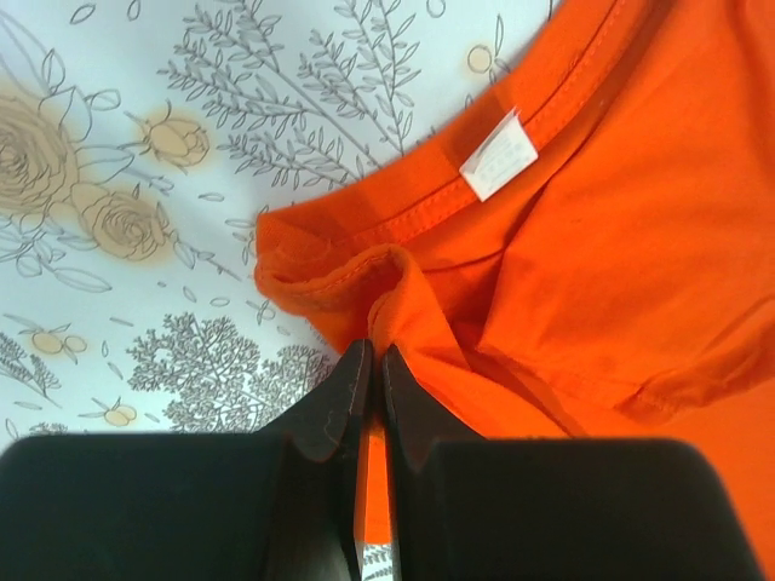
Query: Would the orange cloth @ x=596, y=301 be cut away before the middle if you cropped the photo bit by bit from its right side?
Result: yes
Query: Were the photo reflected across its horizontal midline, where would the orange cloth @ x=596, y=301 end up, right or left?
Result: right
